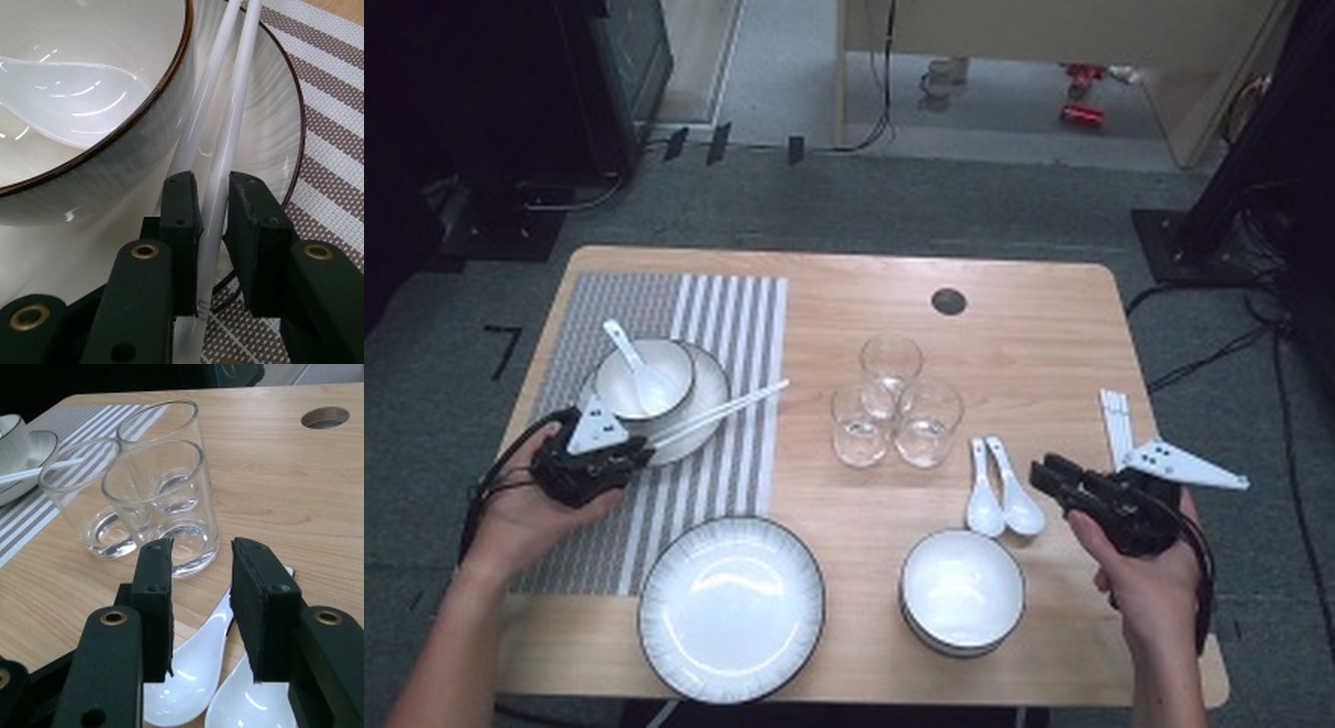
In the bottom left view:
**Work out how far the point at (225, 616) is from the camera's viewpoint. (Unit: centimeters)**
About 21.4 cm

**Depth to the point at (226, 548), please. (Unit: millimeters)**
About 272 mm

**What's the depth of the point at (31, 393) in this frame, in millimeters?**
About 954 mm

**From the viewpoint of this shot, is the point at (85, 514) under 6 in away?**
No

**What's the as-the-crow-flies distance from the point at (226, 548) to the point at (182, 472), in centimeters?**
About 7.1 cm

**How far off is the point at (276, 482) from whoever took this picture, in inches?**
About 12.3 in

